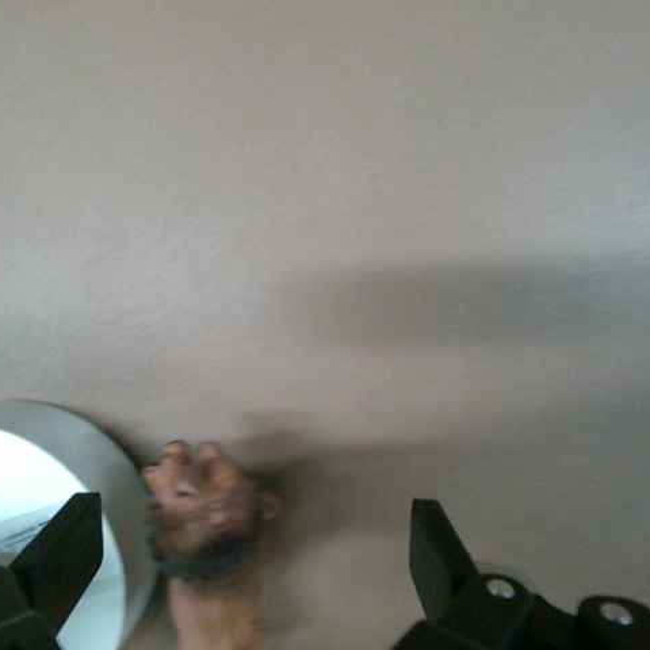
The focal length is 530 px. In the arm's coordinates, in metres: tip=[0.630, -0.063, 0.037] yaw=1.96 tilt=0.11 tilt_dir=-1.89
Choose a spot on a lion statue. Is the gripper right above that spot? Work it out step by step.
Lion statue: pixel (206, 522)
Spot straight below the gripper: (257, 529)
Offset right in the picture ≈ -0.011 m
Offset up in the picture ≈ 0.011 m
Picture right, in the arm's axes = (cos(yaw), sin(yaw)) = (cos(1.96), sin(1.96)) = (-0.379, 0.925)
Picture up, in the arm's axes = (-sin(yaw), cos(yaw)) = (-0.925, -0.379)
Move = offset right × picture right + offset up × picture up = -0.011 × (-0.379, 0.925) + 0.011 × (-0.925, -0.379) = (-0.006, -0.014) m
Goal = tip + move = (0.630, -0.063) + (-0.006, -0.014) = (0.624, -0.077) m
Distance to move = √((-0.006)² + (-0.014)²) = 0.015 m
Lined up (within 0.02 m)? 0.015 < 0.02, so yes
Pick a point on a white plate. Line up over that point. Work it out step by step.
White plate: pixel (3, 501)
Spot straight below the gripper: (257, 529)
Offset right in the picture ≈ -0.093 m
Offset up in the picture ≈ 0.003 m
Picture right, in the arm's axes = (cos(yaw), sin(yaw)) = (cos(1.96), sin(1.96)) = (-0.379, 0.925)
Picture up, in the arm's axes = (-sin(yaw), cos(yaw)) = (-0.925, -0.379)
Move = offset right × picture right + offset up × picture up = -0.093 × (-0.379, 0.925) + 0.003 × (-0.925, -0.379) = (0.032, -0.087) m
Goal = tip + move = (0.630, -0.063) + (0.032, -0.087) = (0.662, -0.150) m
Distance to move = √(0.032² + (-0.087)²) = 0.093 m
Lined up already (within 0.02 m)? 0.093 ≥ 0.02, so no
